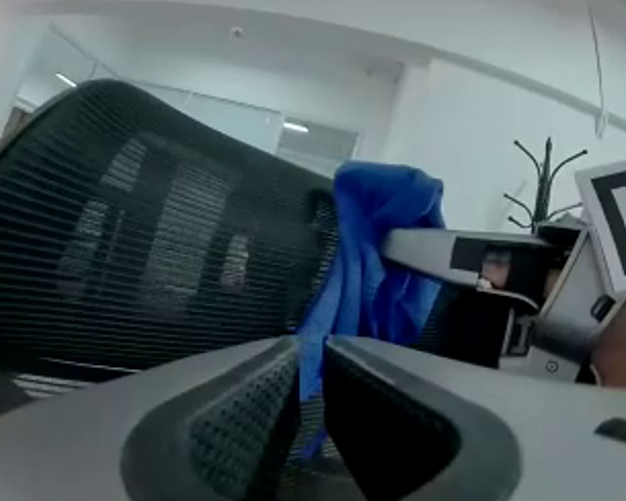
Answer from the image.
more remote of point (x=514, y=177) and point (x=405, y=228) = point (x=514, y=177)
the cloth at (x=372, y=218) observed depth (centimetres) = 21
point (x=146, y=44) depth from viewpoint (centimetres) = 277
point (x=148, y=37) depth estimate (centimetres) = 267
camera range to point (x=382, y=126) (centimetres) = 319
point (x=370, y=261) depth (centimetres) = 22
